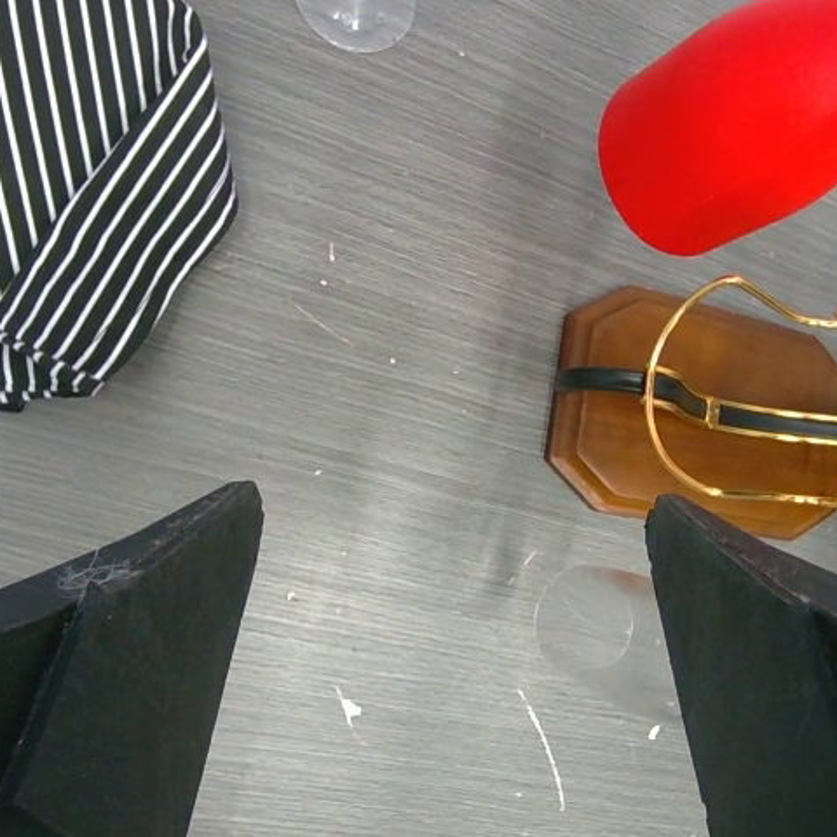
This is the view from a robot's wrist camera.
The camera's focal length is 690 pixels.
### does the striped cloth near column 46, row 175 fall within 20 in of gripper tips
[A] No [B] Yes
B

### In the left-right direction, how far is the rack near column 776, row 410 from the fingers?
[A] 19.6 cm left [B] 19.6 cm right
B

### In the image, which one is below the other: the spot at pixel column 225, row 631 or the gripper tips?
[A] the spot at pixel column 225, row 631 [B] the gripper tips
A

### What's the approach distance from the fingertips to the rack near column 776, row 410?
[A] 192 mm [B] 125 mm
A

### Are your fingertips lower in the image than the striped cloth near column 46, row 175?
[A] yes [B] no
A

